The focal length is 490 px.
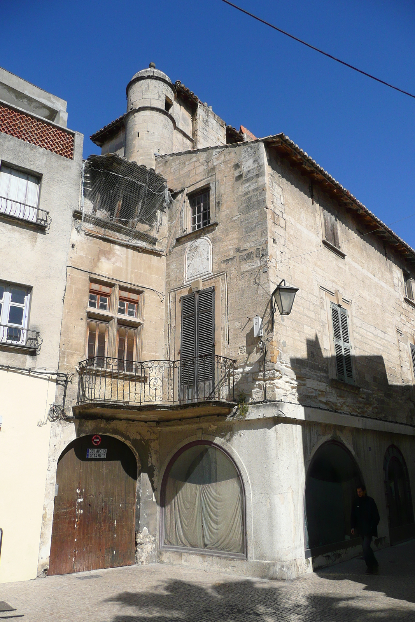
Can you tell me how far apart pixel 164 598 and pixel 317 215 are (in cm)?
943

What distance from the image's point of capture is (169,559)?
34.4 feet

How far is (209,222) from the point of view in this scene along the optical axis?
12.2 m

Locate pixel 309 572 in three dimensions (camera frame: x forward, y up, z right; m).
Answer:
(9.35, -5.00, 1.95)

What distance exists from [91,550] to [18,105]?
35.6ft

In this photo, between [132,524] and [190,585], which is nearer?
[190,585]

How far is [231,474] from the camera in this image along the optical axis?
9.94m

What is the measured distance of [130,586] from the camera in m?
8.43

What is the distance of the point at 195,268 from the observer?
1205 cm

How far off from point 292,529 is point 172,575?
2464mm

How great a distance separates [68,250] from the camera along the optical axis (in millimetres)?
10891

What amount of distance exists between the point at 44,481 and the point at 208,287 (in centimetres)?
539

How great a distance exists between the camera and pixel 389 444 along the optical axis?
13.6 m

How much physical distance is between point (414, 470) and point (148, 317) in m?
9.30

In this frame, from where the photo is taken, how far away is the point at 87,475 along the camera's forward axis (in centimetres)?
1012

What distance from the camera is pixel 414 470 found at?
14.7m

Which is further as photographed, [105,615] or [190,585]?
[190,585]

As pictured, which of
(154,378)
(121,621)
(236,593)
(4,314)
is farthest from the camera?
(154,378)

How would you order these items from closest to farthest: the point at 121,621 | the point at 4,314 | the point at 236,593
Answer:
the point at 121,621, the point at 236,593, the point at 4,314

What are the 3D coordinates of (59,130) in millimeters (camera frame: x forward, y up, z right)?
(11664, 4291, -3527)

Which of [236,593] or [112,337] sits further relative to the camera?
[112,337]

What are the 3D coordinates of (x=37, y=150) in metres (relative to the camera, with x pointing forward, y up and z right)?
(11.05, 3.63, -3.83)

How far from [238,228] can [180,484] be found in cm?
593
